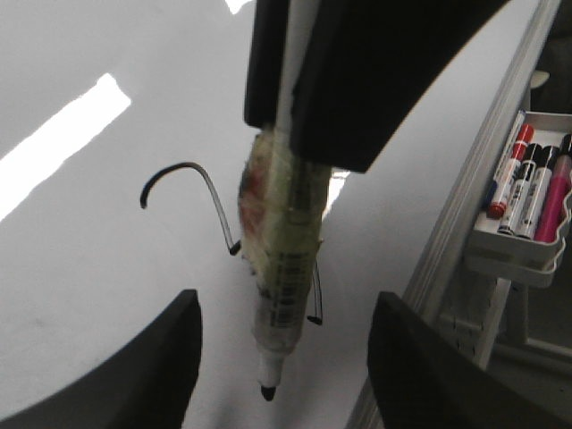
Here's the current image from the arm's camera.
How far does the TCP still need to travel forward to reach the level of the marker at pixel (497, 207) (millimetres)?
Estimated 299 mm.
Does the marker at pixel (497, 207) appear on the left or right relative to the tool tip?
My answer: right.
